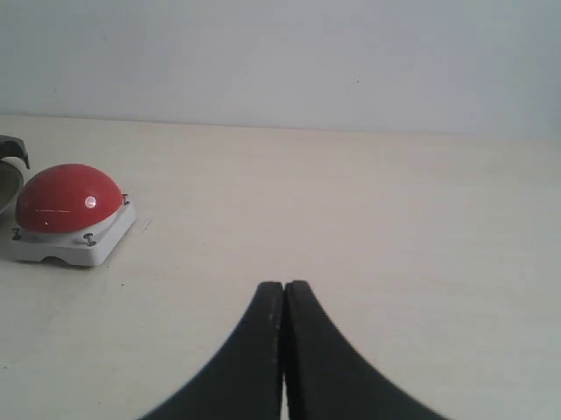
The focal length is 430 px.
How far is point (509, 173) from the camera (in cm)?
58.6
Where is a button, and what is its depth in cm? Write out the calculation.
Position in the image: (66, 199)
Opposite edges: (70, 264), (79, 164)
Size in pixels = √((79 − 70)² + (264 − 164)²) = 100 px
True size ≈ 9.4 cm
Distance from the camera = focal length × true size ÷ size in pixels = 430 × 9.4 ÷ 100 = 40.4 cm
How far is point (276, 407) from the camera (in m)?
0.063
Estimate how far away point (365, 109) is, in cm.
67.3
